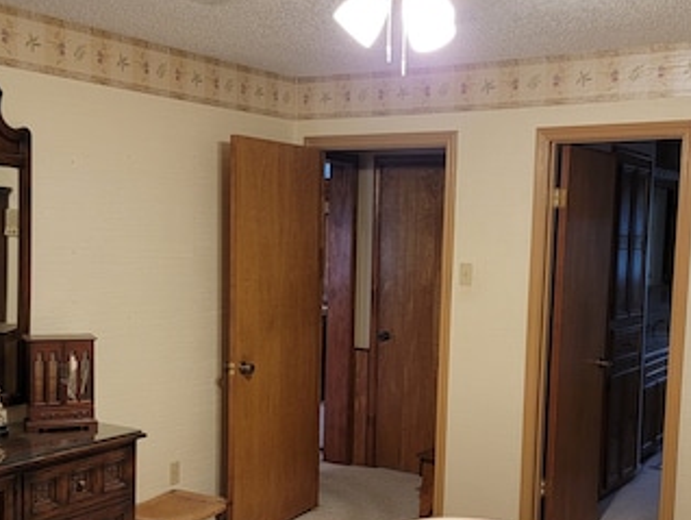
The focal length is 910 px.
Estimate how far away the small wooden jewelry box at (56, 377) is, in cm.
353.1
